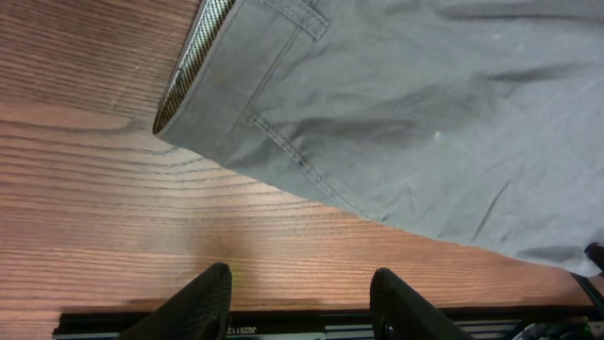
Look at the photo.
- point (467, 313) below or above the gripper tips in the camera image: below
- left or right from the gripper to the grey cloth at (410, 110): right
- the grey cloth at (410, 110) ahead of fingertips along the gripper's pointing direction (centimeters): 14.7
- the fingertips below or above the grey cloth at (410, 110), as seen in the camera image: below
